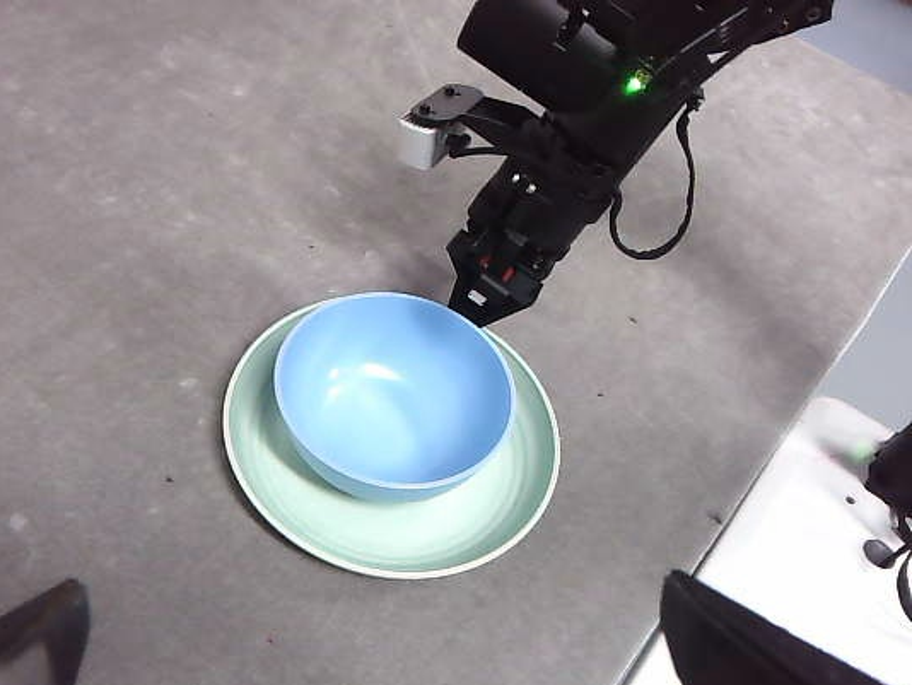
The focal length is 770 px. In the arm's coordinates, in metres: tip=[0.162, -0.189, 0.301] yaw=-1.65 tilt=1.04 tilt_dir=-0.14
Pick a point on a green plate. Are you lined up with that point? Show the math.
Green plate: at (446, 533)
Spot straight below the gripper: below the image
Gap right in the image: about 0.065 m
Gap up in the image: about 0.167 m
Image right, in the arm's axes = (cos(yaw), sin(yaw)) = (cos(-1.65), sin(-1.65)) = (-0.079, -0.997)
Image up, in the arm's axes = (-sin(yaw), cos(yaw)) = (0.997, -0.079)
Move = gap right * image right + gap up * image up = 0.065 * (-0.079, -0.997) + 0.167 * (0.997, -0.079) = (0.161, -0.078) m
Target = tip + move = (0.162, -0.189) + (0.161, -0.078) = (0.323, -0.267) m
Distance to move = sqrt(0.161^2 + (-0.078)^2) = 0.179 m
Lined up (within 0.02 m)? 0.179 >= 0.02, so no
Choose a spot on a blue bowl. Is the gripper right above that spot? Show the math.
Blue bowl: at (393, 392)
Spot straight below the gripper: below the image
Gap right in the image: about 0.035 m
Gap up in the image: about 0.259 m
Image right, in the arm's axes = (cos(yaw), sin(yaw)) = (cos(-1.65), sin(-1.65)) = (-0.079, -0.997)
Image up, in the arm's axes = (-sin(yaw), cos(yaw)) = (0.997, -0.079)
Move = gap right * image right + gap up * image up = 0.035 * (-0.079, -0.997) + 0.259 * (0.997, -0.079) = (0.255, -0.055) m
Target = tip + move = (0.162, -0.189) + (0.255, -0.055) = (0.417, -0.244) m
Distance to move = sqrt(0.255^2 + (-0.055)^2) = 0.261 m
Lined up (within 0.02 m)? 0.261 >= 0.02, so no
